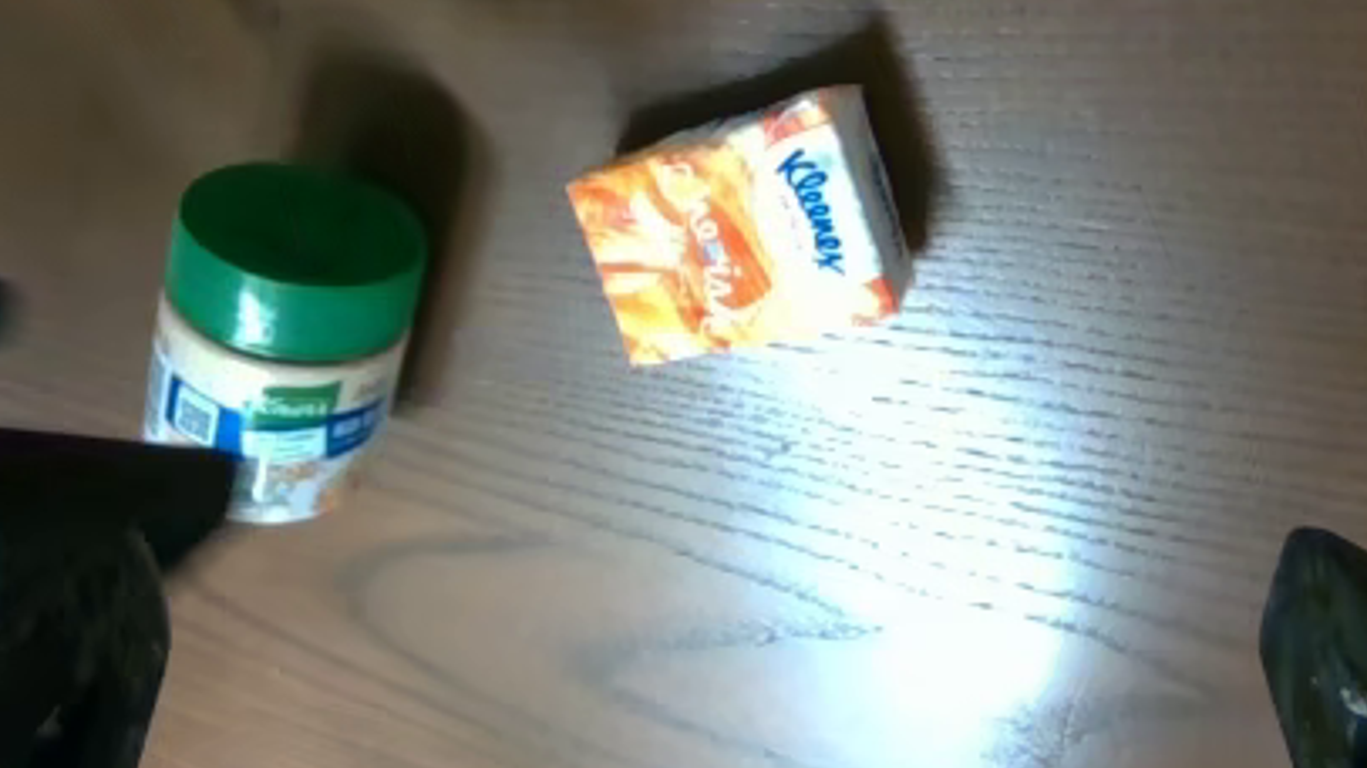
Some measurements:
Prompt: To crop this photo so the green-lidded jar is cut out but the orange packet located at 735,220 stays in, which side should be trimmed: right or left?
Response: left

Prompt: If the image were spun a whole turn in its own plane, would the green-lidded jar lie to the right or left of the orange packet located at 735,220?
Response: left

